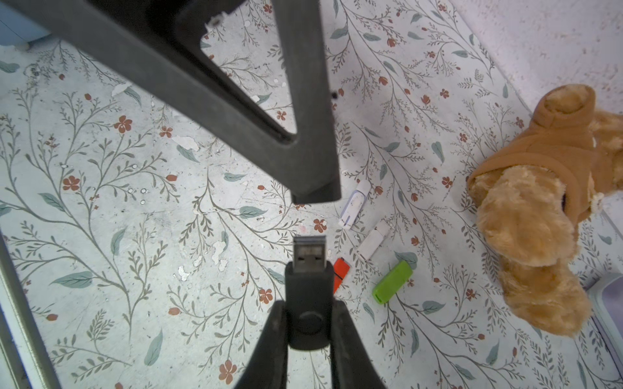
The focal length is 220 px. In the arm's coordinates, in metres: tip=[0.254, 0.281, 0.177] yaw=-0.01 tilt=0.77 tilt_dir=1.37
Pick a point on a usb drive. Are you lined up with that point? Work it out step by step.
Usb drive: at (308, 289)
Where the gripper would land, going straight down: (310, 314)
Error right in the picture ≈ -0.002 m
Error up in the picture ≈ 0.011 m
Picture right, in the arm's axes = (cos(yaw), sin(yaw)) = (cos(-0.01), sin(-0.01)) = (1.000, -0.010)
Picture up, in the arm's axes = (-sin(yaw), cos(yaw)) = (0.010, 1.000)
Move = error right × picture right + error up × picture up = -0.002 × (1.000, -0.010) + 0.011 × (0.010, 1.000) = (-0.002, 0.011) m
Goal = tip + move = (0.254, 0.281) + (-0.002, 0.011) = (0.252, 0.292) m
Distance to move = √((-0.002)² + 0.011²) = 0.011 m
Lined up (within 0.02 m)? 0.011 < 0.02, so yes
